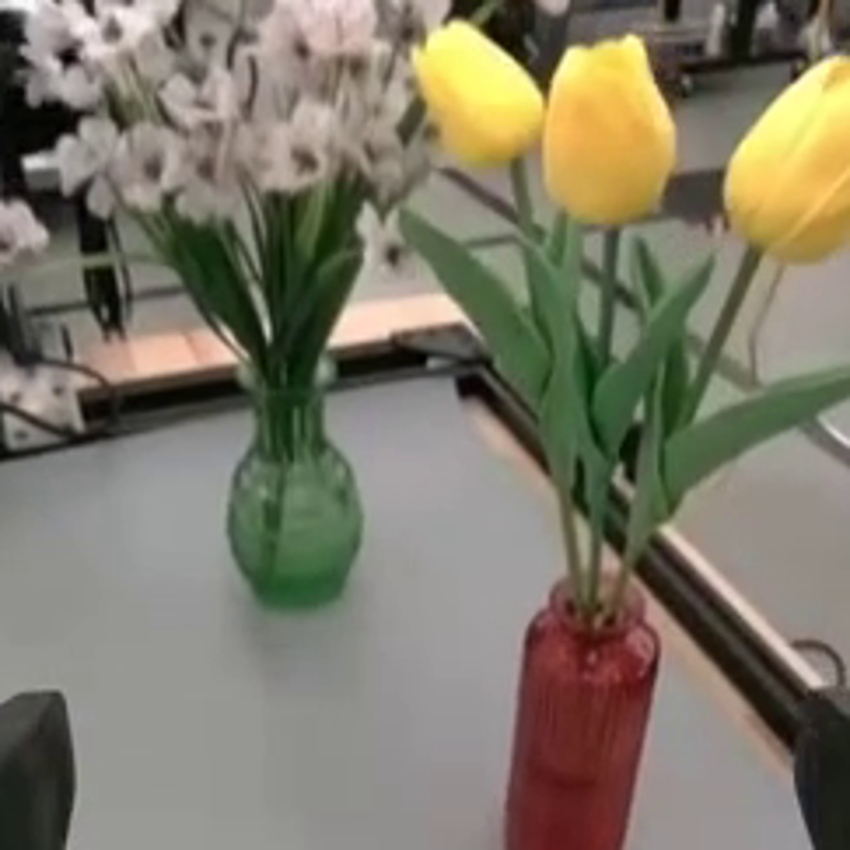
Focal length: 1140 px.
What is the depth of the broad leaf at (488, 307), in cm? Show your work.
Actual span ≈ 6.6 cm
Endpoints: (426, 221), (544, 386)
Span in the image = sqrt((544 - 426)^2 + (386 - 221)^2) = 203 px
Depth = focal length * actual span / span in the image = 1140 * 6.6 / 203 = 37.1 cm
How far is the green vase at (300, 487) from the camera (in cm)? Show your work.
Actual span ≈ 6.5 cm
Endpoints: (232, 487), (355, 487)
Span in the image = 355 - 232 = 123 px
Depth = focal length * actual span / span in the image = 1140 * 6.5 / 123 = 60.2 cm
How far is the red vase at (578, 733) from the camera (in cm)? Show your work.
Actual span ≈ 4.8 cm
Endpoints: (516, 725), (641, 743)
Span in the image = sqrt((641 - 516)^2 + (743 - 725)^2) = 126 px
Depth = focal length * actual span / span in the image = 1140 * 4.8 / 126 = 43.4 cm
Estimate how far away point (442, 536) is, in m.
0.683
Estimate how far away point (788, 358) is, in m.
2.808
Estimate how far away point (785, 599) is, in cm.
202.6
